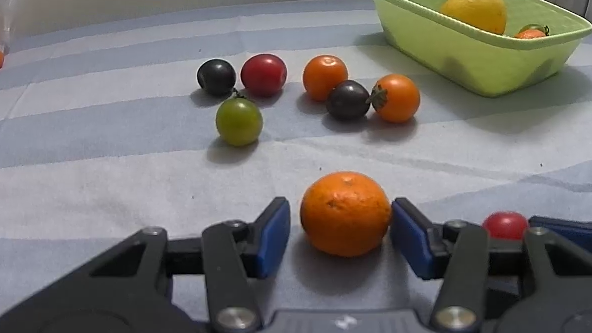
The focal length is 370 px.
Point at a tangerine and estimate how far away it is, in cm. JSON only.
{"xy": [345, 212], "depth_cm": 13.0}
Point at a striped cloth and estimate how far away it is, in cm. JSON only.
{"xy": [87, 177], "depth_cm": 17.0}
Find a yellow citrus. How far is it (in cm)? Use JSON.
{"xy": [476, 7], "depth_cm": 27.2}
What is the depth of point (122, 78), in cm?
26.1
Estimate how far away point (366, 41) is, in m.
0.334
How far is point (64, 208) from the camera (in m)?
0.150
